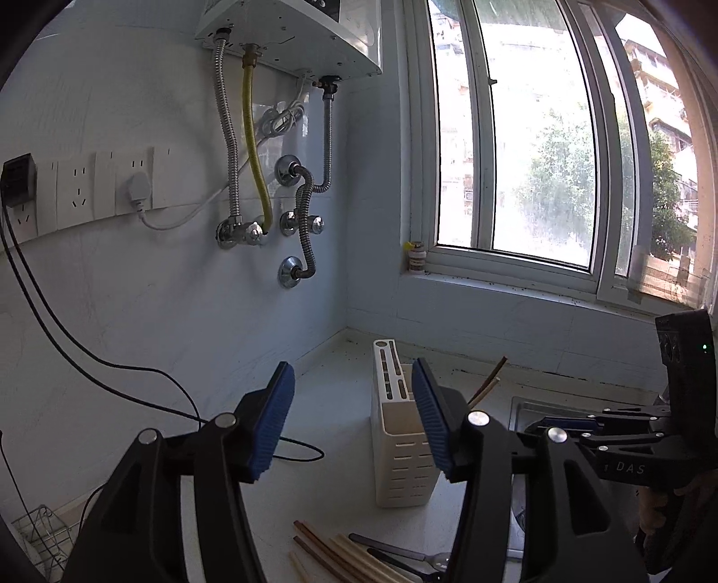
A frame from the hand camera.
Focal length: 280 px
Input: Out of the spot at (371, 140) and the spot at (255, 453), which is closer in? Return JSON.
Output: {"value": "spot at (255, 453)"}
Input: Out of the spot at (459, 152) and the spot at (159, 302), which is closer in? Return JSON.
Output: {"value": "spot at (159, 302)"}
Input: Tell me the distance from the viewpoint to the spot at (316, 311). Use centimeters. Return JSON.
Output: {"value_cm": 65.7}
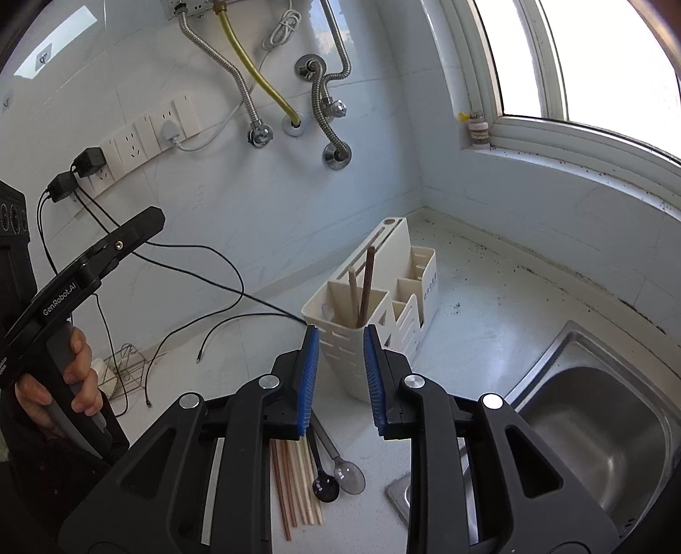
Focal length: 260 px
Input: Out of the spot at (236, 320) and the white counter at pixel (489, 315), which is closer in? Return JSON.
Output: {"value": "white counter at pixel (489, 315)"}
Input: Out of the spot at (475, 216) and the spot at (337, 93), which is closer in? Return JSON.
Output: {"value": "spot at (337, 93)"}
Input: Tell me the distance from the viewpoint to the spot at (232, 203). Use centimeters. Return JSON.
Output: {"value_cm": 49.9}
